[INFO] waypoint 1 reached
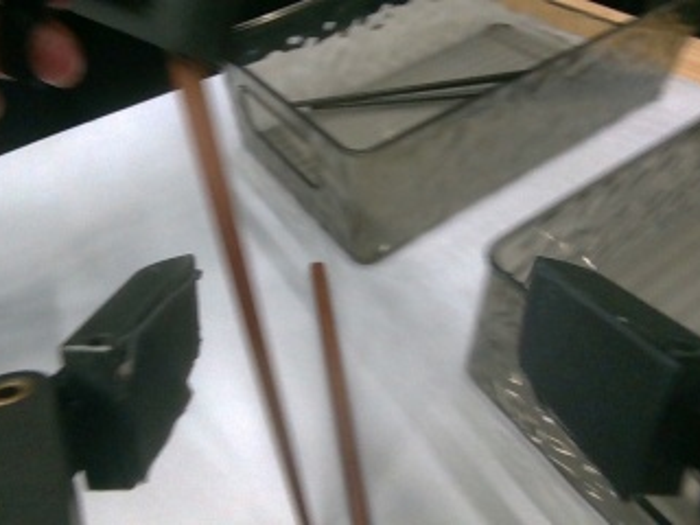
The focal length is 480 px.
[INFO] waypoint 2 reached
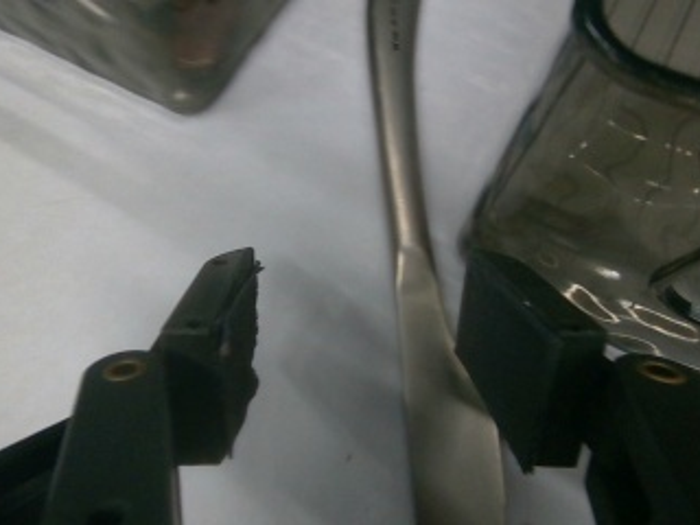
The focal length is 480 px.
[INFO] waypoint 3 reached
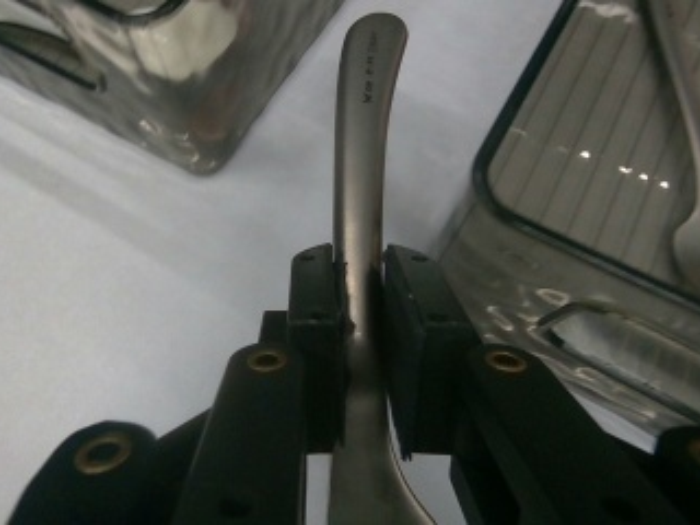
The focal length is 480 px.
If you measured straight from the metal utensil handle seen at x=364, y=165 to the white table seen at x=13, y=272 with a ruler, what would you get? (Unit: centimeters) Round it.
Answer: 14 cm
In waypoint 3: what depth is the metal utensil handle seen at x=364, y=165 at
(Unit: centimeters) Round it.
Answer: 10 cm
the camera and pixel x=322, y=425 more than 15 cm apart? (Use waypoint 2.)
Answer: Nope
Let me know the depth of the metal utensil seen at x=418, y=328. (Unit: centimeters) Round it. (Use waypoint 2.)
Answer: 12 cm
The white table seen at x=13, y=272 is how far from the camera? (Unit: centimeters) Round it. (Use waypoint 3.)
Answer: 16 cm
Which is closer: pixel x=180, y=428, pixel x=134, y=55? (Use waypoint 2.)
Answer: Pixel x=180, y=428
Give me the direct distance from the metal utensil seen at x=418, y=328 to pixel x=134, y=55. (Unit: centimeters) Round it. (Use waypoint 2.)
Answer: 10 cm
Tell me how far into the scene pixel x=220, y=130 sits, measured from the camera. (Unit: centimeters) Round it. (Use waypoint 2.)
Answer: 15 cm
